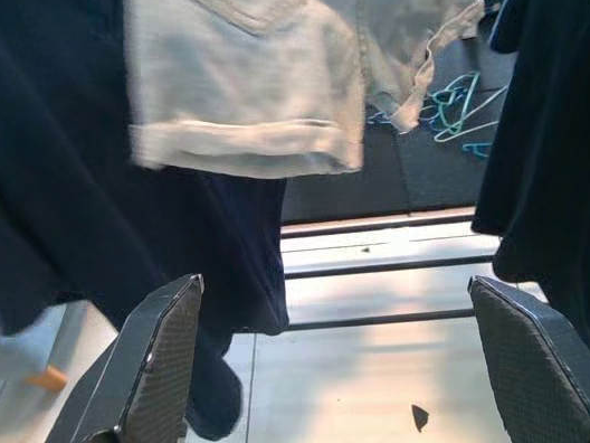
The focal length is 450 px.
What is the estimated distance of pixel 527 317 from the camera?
0.085 m

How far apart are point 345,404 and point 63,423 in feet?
2.545

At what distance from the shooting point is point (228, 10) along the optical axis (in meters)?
0.228

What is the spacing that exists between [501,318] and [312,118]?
191mm

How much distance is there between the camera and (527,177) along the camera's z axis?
0.529m

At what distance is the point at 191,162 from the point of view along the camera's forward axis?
0.232 meters

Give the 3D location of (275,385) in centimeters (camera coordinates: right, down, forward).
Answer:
(-3.6, 30.2, 82.7)

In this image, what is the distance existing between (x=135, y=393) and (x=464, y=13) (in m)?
0.475

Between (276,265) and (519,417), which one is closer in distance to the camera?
(519,417)

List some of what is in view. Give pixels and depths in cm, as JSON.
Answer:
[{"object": "shorts", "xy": [246, 82], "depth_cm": 23.9}]

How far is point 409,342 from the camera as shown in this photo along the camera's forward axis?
83.0cm

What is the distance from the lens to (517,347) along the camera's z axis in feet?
0.285

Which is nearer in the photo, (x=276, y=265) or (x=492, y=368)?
(x=492, y=368)

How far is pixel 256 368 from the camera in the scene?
86.1 centimetres

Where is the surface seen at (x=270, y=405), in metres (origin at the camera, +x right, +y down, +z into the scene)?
(-0.043, 0.330, 0.804)

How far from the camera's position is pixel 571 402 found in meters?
0.069

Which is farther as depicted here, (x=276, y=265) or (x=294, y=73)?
(x=276, y=265)

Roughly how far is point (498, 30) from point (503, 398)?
606mm
